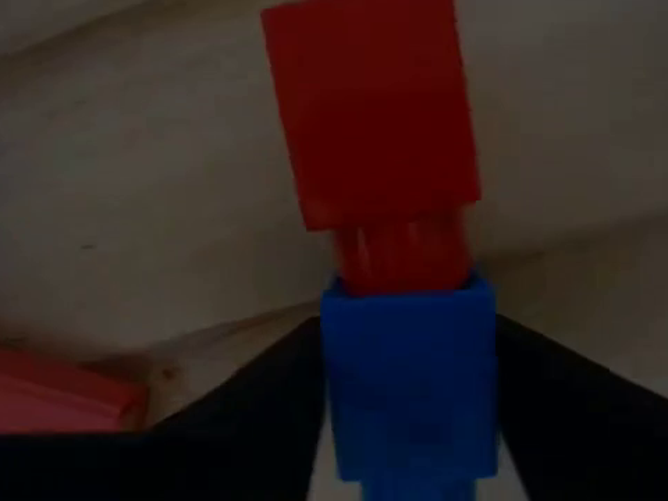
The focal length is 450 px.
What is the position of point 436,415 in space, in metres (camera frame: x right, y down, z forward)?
(0.020, 0.032, 0.087)

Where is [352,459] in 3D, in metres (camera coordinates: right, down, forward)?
(0.004, 0.043, 0.091)

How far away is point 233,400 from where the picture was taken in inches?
2.53

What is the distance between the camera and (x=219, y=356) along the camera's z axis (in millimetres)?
123

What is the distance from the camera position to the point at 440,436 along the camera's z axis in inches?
3.44

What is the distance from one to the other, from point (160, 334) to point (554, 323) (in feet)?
0.338

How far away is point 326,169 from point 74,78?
77mm

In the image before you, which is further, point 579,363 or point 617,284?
point 617,284

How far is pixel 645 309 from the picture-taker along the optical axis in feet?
0.346

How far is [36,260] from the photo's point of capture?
0.411 ft

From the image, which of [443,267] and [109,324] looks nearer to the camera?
[443,267]

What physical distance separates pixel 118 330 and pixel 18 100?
63 mm

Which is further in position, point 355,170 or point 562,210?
point 562,210

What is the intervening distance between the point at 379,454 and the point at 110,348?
0.265 ft

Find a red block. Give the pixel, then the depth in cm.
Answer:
(372, 117), 7.6 cm

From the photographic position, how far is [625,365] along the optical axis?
10.9cm

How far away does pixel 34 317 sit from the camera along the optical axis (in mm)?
129

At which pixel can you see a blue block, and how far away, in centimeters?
[407, 390], 8.7 centimeters

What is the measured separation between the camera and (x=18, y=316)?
129 millimetres
